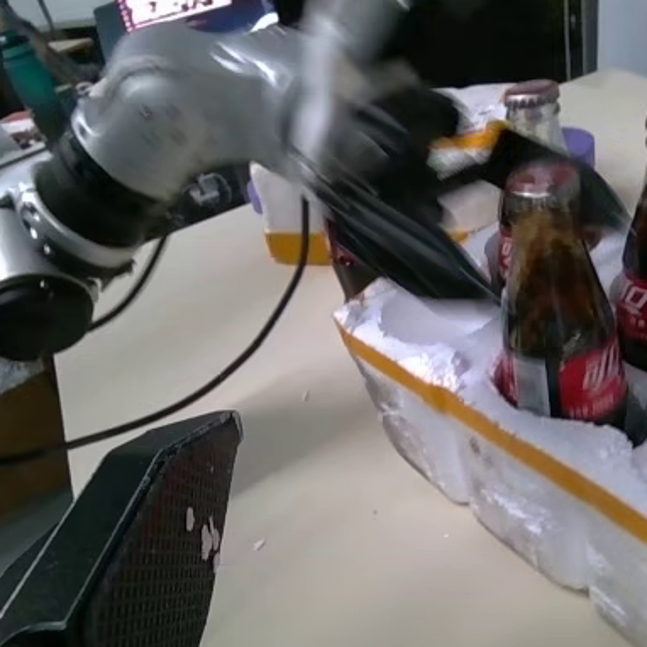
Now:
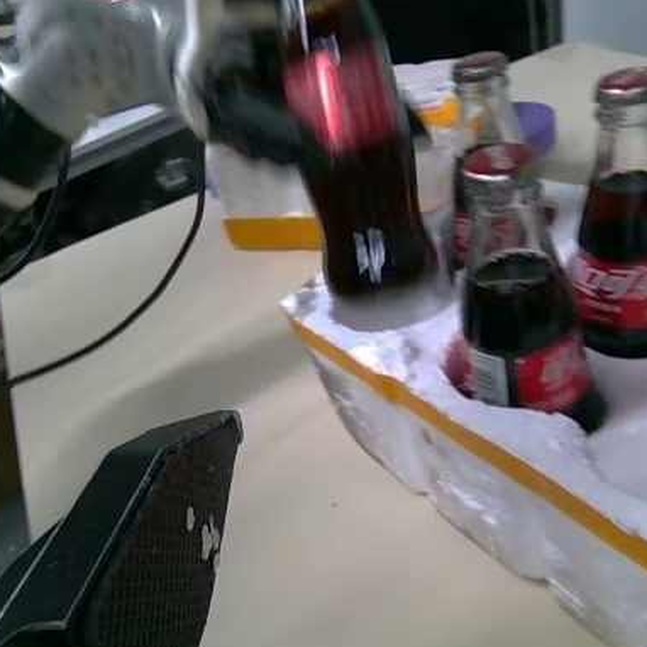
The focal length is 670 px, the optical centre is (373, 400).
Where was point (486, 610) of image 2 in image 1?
[526, 618]
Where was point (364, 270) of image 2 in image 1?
moved
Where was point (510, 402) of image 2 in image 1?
[552, 409]
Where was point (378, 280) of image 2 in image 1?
moved
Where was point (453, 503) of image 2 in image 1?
[495, 513]
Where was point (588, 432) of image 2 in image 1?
[636, 445]
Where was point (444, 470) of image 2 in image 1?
[490, 479]
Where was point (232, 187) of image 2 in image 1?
[275, 202]
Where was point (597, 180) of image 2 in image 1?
[644, 204]
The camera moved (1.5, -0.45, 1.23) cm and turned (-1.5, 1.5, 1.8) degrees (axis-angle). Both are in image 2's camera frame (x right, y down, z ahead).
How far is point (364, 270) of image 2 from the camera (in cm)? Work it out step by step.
In image 1: it moved, so can't triangulate
Estimated depth ≈ 31.9 cm
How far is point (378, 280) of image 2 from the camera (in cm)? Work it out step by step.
In image 1: it moved, so can't triangulate
Estimated depth ≈ 32.1 cm
